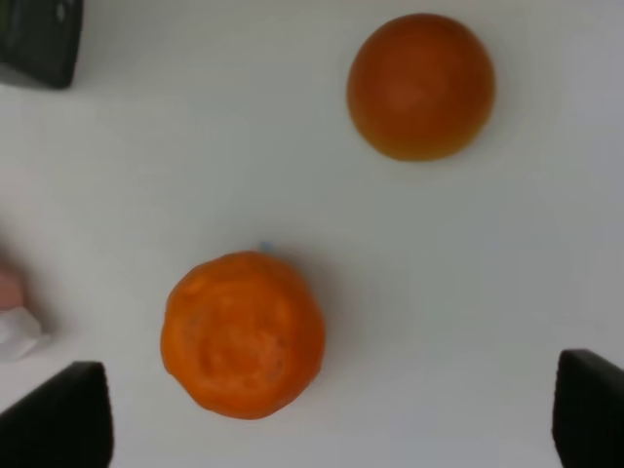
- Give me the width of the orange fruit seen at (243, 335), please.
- approx. 7.1 cm
